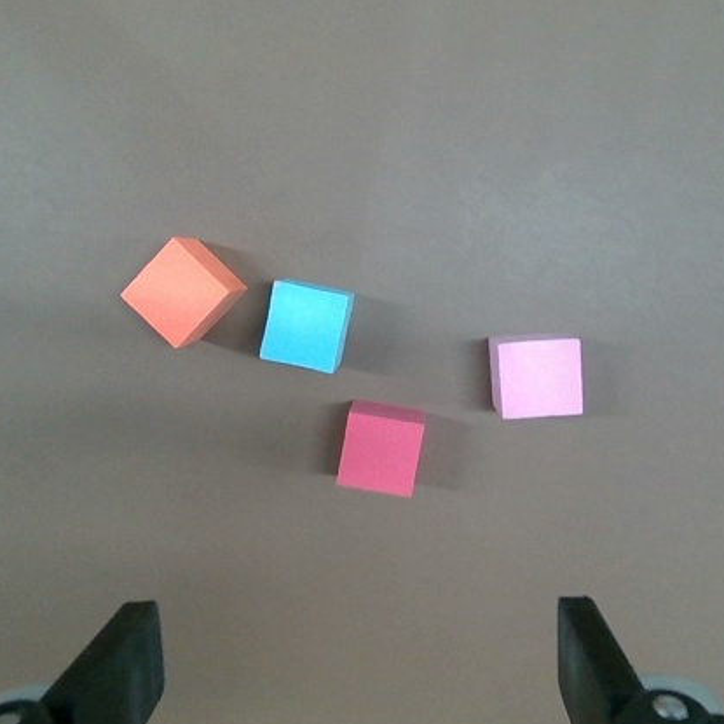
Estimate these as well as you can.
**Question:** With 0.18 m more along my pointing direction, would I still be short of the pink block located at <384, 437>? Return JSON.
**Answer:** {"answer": true}

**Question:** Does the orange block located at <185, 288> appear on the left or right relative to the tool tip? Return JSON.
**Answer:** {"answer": "left"}

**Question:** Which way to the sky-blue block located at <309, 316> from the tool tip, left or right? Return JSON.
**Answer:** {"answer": "left"}

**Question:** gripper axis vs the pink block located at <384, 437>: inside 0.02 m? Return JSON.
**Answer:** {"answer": false}

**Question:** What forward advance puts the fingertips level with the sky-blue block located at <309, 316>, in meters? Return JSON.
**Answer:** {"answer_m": 0.360}

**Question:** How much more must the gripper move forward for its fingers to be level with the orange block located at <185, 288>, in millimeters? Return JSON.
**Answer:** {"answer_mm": 360}

